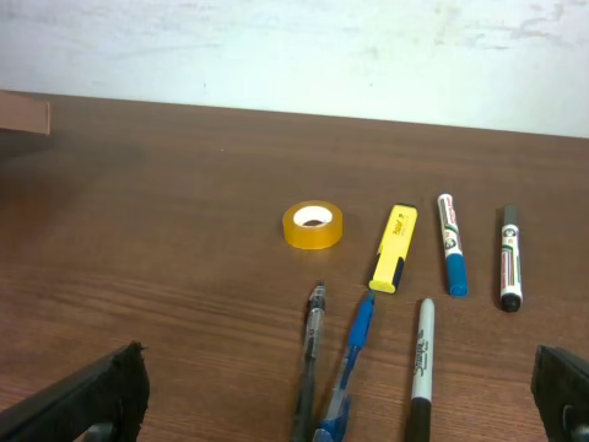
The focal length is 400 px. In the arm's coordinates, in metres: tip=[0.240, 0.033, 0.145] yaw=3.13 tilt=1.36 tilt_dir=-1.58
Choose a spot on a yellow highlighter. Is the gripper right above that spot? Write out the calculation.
Yellow highlighter: pixel (398, 235)
Spot straight below the gripper: below the picture
Gap right in the picture ≈ 0.049 m
Gap up in the picture ≈ 0.230 m
Picture right, in the arm's axes = (cos(yaw), sin(yaw)) = (cos(3.13), sin(3.13)) = (-1.000, 0.012)
Picture up, in the arm's axes = (-sin(yaw), cos(yaw)) = (-0.012, -1.000)
Move = gap right * picture right + gap up * picture up = 0.049 * (-1.000, 0.012) + 0.230 * (-0.012, -1.000) = (-0.052, -0.229) m
Target = tip + move = (0.240, 0.033) + (-0.052, -0.229) = (0.188, -0.196) m
Length of the move = sqrt((-0.052)^2 + (-0.229)^2) = 0.235 m
Lined up (within 0.02 m)? 0.235 >= 0.02, so no
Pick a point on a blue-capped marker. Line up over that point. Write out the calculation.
Blue-capped marker: pixel (452, 241)
Spot straight below the gripper: below the picture
Gap right in the picture ≈ 0.096 m
Gap up in the picture ≈ 0.220 m
Picture right, in the arm's axes = (cos(yaw), sin(yaw)) = (cos(3.13), sin(3.13)) = (-1.000, 0.012)
Picture up, in the arm's axes = (-sin(yaw), cos(yaw)) = (-0.012, -1.000)
Move = gap right * picture right + gap up * picture up = 0.096 * (-1.000, 0.012) + 0.220 * (-0.012, -1.000) = (-0.099, -0.219) m
Target = tip + move = (0.240, 0.033) + (-0.099, -0.219) = (0.141, -0.186) m
Length of the move = sqrt((-0.099)^2 + (-0.219)^2) = 0.240 m
Lined up before moving (within 0.02 m)? 0.240 >= 0.02, so no
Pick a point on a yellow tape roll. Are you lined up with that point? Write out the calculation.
Yellow tape roll: pixel (313, 216)
Spot straight below the gripper: below the picture
Gap right in the picture ≈ -0.030 m
Gap up in the picture ≈ 0.254 m
Picture right, in the arm's axes = (cos(yaw), sin(yaw)) = (cos(3.13), sin(3.13)) = (-1.000, 0.012)
Picture up, in the arm's axes = (-sin(yaw), cos(yaw)) = (-0.012, -1.000)
Move = gap right * picture right + gap up * picture up = -0.030 * (-1.000, 0.012) + 0.254 * (-0.012, -1.000) = (0.027, -0.254) m
Target = tip + move = (0.240, 0.033) + (0.027, -0.254) = (0.267, -0.221) m
Length of the move = sqrt(0.027^2 + (-0.254)^2) = 0.255 m
Lined up (within 0.02 m)? 0.255 >= 0.02, so no
